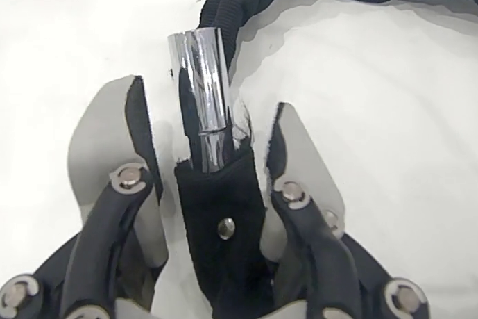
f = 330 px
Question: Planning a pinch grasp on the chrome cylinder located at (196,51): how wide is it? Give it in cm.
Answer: Just about 1.8 cm.

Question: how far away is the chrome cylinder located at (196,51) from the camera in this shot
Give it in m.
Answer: I'd say 0.117 m.

